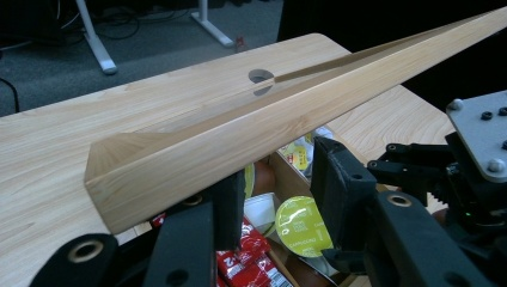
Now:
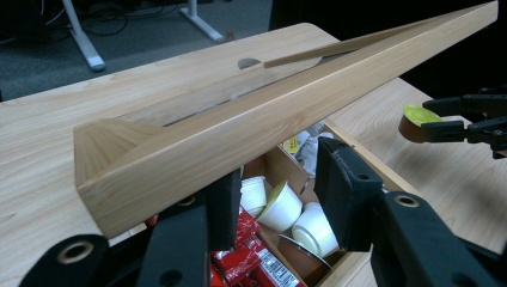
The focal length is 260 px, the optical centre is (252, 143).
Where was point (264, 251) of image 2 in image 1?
[274, 270]
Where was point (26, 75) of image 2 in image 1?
[41, 78]
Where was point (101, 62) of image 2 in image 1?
[113, 66]
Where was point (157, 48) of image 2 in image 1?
[167, 52]
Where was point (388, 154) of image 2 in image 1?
hidden
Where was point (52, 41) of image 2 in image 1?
[66, 44]
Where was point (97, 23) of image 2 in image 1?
[110, 27]
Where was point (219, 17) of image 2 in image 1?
[229, 22]
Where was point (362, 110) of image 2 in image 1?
[372, 124]
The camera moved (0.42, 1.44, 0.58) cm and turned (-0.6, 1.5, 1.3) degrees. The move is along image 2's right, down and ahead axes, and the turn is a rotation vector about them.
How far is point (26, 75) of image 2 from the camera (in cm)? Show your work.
Same point in image 1: (41, 78)
Lens distortion: small
With the camera's turn undone = (41, 78) rotated by (0.6, -1.5, -1.3) degrees = (27, 79)
Shift in y = 79 − 75 = 4 px, too small to triangulate
Estimated depth ≈ 136.1 cm
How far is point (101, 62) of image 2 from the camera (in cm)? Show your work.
Same point in image 1: (113, 66)
Lens distortion: small
With the camera's turn undone = (113, 66) rotated by (0.6, -1.5, -1.3) degrees = (102, 65)
Shift in y = 65 − 62 = 3 px, too small to triangulate
Estimated depth ≈ 143.4 cm
